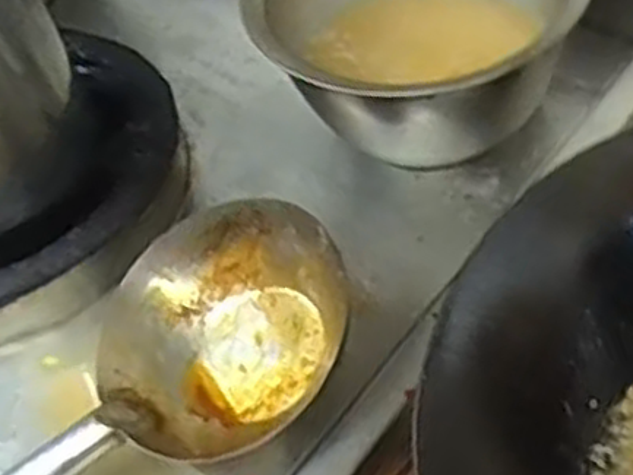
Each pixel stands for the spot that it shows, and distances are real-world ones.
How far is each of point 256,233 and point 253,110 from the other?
255mm

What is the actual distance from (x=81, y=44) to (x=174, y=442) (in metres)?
0.454

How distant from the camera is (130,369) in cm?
79.6

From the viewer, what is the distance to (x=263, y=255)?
822 mm

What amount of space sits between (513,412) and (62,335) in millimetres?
409

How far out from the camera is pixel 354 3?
99.6 cm

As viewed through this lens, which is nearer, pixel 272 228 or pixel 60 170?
pixel 272 228

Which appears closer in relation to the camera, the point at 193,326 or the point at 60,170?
the point at 193,326

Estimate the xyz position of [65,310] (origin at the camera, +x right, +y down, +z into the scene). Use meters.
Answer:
(-0.204, 0.061, 0.879)

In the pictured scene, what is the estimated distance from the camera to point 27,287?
0.859 meters

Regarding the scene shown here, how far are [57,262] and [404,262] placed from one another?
0.929 feet

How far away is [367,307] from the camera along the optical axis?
32.81 inches

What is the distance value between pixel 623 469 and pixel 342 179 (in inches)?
16.13

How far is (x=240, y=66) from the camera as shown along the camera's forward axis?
1.110m

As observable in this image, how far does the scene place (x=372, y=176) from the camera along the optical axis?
0.949 meters

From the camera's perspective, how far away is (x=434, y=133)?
0.863m

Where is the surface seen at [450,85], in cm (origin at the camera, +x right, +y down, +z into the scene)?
(10.9, -12.2, 79.9)

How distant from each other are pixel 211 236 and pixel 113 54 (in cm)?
30.4

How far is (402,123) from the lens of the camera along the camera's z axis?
86.7cm

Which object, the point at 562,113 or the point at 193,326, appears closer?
the point at 193,326

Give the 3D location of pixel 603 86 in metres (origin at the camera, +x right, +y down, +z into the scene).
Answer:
(0.282, -0.149, 0.955)
